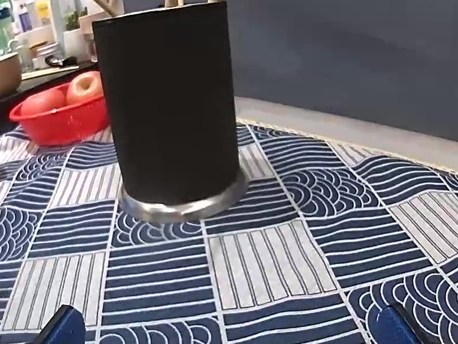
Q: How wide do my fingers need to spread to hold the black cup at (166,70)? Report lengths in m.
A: I'd put it at 0.097 m.
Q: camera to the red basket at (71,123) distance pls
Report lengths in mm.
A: Maybe 437 mm.
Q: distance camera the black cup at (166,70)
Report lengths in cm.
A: Estimated at 23.4 cm.
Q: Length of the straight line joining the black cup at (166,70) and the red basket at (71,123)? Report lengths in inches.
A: ~10.2 in
